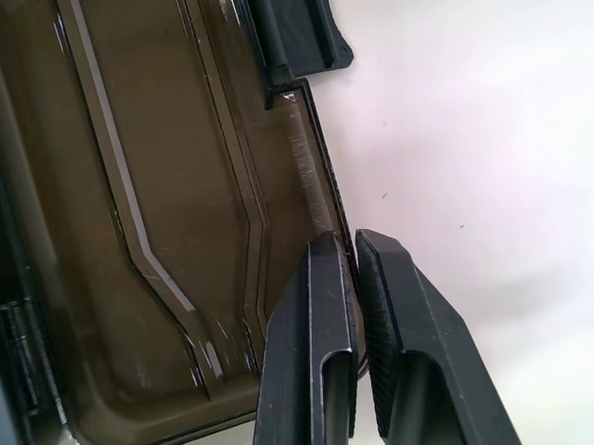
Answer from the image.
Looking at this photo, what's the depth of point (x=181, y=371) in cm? 10.3 centimetres
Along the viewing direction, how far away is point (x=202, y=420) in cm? 10.2 centimetres
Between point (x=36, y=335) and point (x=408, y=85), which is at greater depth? Point (x=408, y=85)
